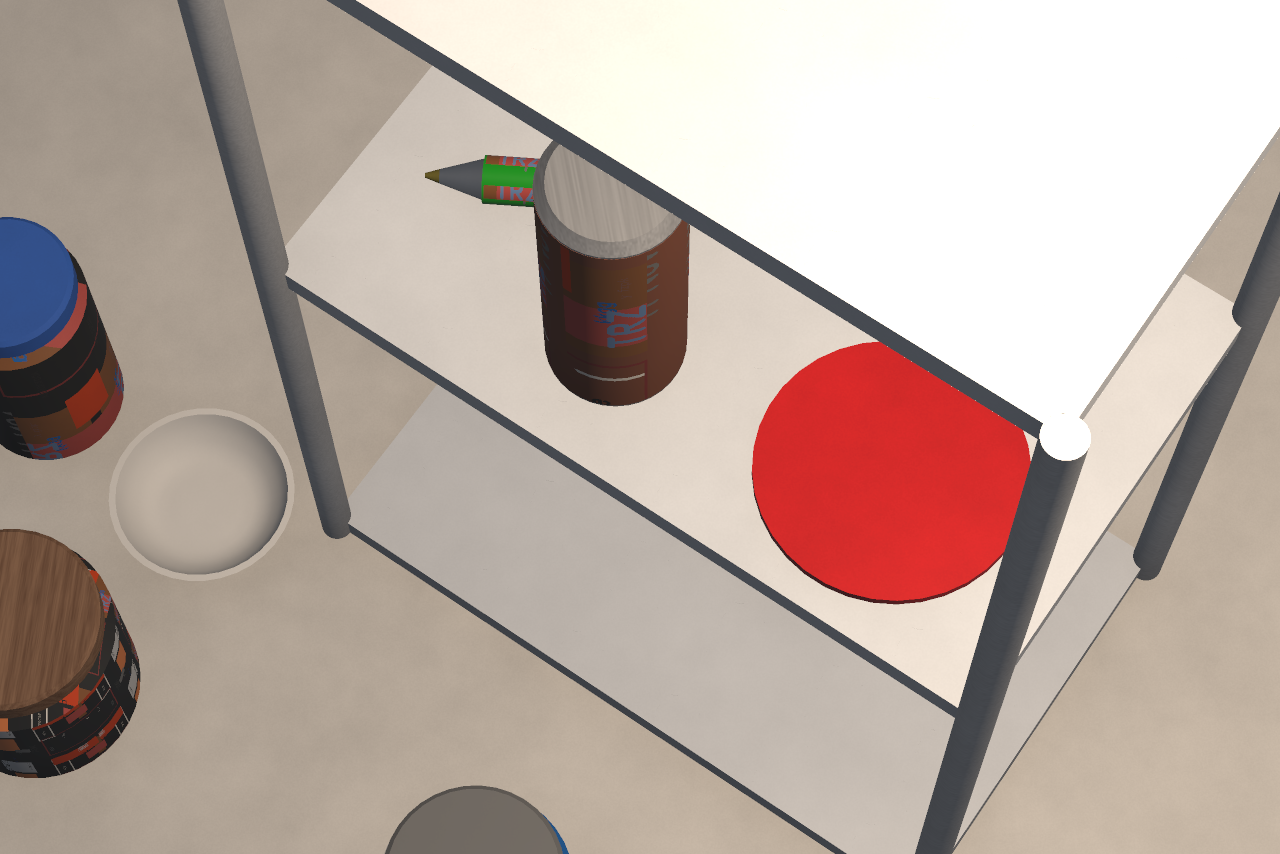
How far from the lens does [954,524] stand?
44.85 inches

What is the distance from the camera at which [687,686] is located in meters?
1.396

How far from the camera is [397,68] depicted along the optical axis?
1530 millimetres

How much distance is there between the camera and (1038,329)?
2.902 ft

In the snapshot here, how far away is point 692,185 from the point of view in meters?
0.903

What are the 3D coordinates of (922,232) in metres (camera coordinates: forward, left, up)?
(0.896, -0.081, 0.056)

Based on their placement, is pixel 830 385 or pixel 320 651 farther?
pixel 320 651

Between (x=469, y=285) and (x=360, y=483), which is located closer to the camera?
(x=469, y=285)

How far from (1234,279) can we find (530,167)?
0.445 m

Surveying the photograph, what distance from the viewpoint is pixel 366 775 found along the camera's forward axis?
4.571ft

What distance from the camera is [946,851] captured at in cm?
125.7

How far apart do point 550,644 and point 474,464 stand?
0.094 m

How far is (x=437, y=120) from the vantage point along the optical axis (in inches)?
47.58

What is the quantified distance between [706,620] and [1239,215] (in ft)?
1.084

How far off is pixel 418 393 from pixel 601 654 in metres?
0.158

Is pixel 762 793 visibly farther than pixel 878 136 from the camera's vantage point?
Yes

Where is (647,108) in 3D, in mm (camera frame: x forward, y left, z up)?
(912, -2, 93)
